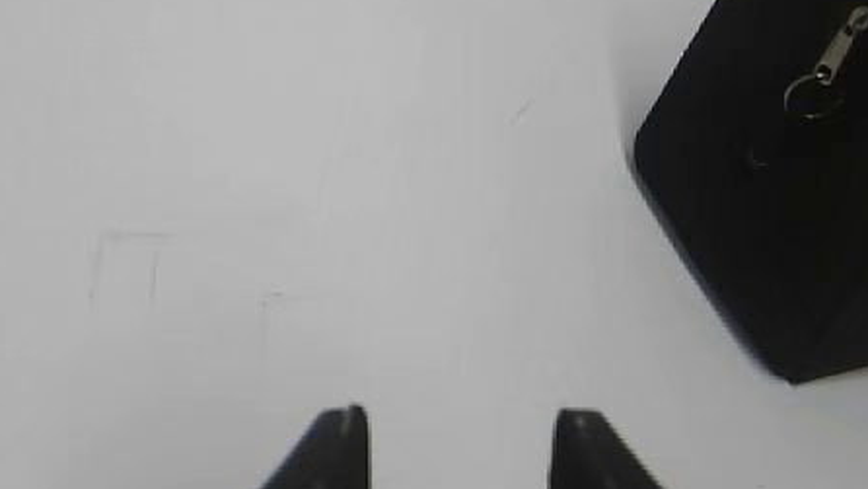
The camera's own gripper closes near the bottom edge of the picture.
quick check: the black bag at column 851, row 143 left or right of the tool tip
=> Right.
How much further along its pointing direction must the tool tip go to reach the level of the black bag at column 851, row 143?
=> Roughly 21.9 cm.
